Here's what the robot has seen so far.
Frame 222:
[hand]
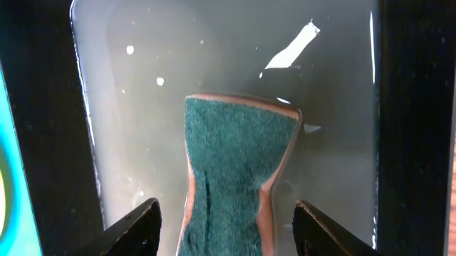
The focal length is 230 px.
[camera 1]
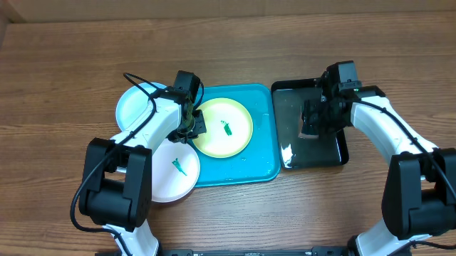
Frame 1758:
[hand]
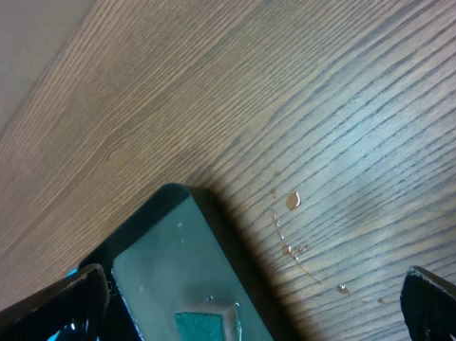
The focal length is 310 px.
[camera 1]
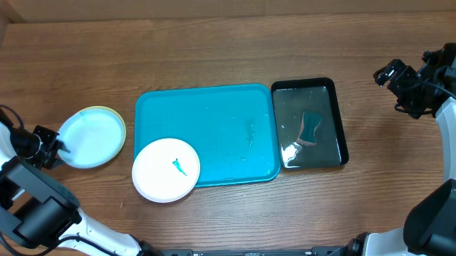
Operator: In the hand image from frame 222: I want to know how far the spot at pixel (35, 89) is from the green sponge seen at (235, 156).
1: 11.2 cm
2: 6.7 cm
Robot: 1
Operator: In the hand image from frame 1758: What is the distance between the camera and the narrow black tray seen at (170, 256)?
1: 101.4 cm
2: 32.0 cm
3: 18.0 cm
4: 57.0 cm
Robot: 2
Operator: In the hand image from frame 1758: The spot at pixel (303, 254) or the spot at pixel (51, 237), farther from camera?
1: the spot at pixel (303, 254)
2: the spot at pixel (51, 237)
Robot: 2
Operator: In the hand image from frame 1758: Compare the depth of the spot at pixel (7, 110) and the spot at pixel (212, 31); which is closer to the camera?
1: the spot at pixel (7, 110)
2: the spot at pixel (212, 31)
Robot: 2
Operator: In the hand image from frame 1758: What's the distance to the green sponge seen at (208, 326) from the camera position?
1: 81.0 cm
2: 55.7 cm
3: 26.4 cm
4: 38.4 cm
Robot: 3
